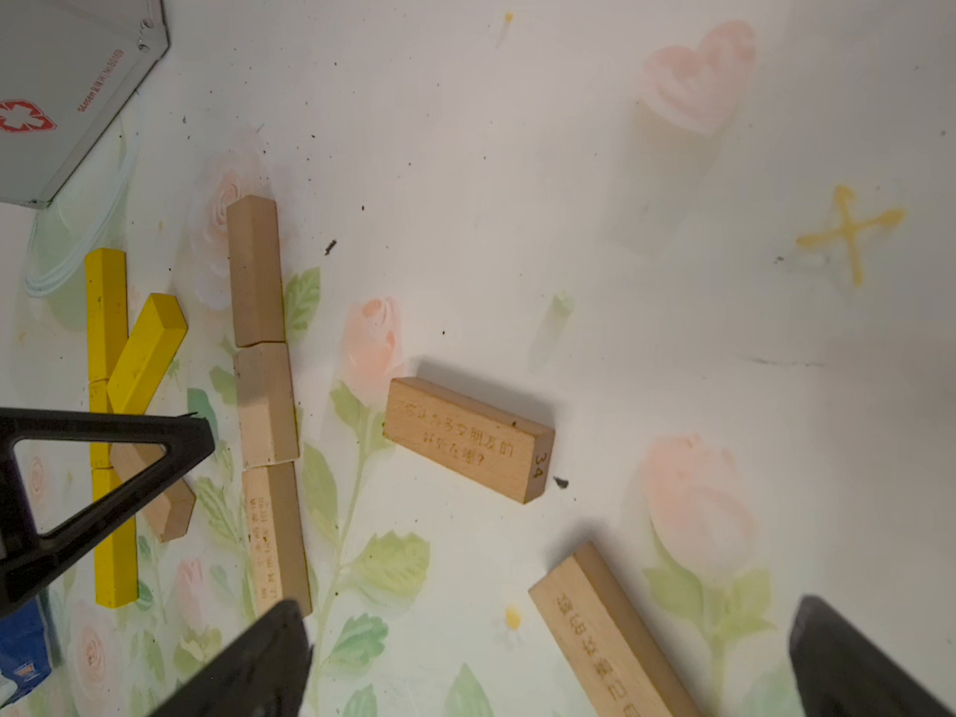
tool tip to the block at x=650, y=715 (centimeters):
9.1
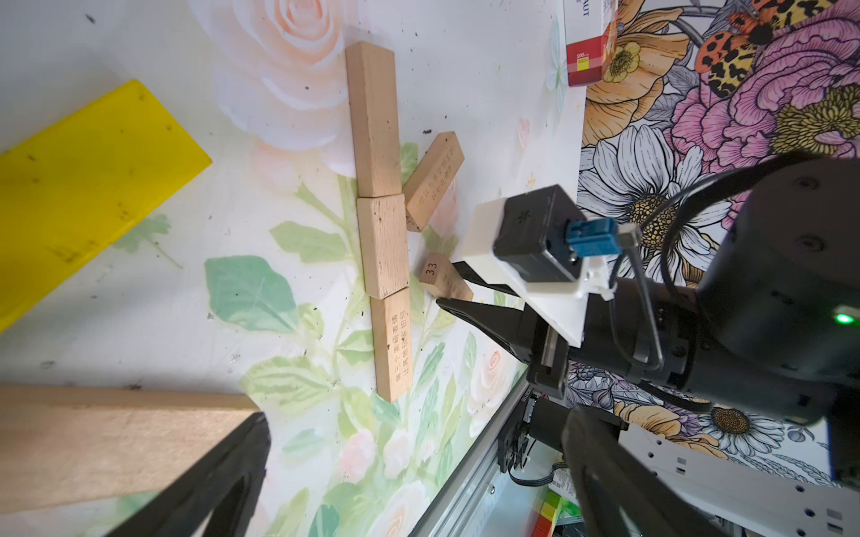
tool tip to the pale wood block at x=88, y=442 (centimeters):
10.7
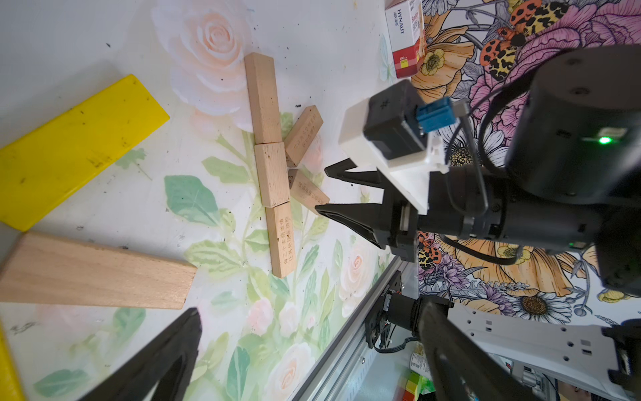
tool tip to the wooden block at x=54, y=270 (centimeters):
13.4
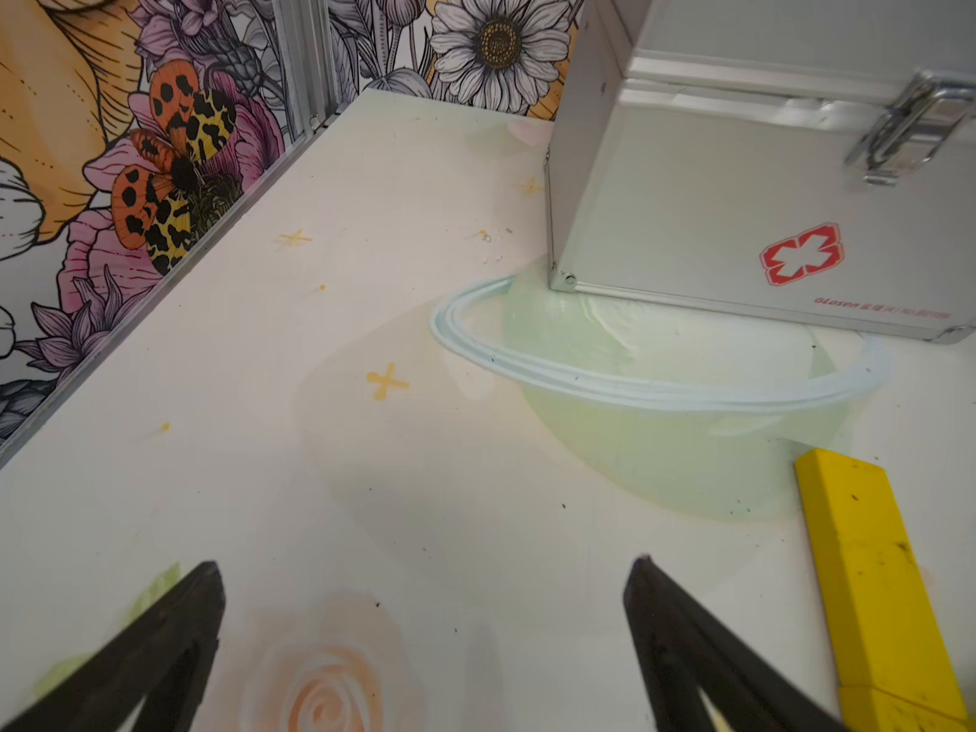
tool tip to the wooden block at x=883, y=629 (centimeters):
17.9
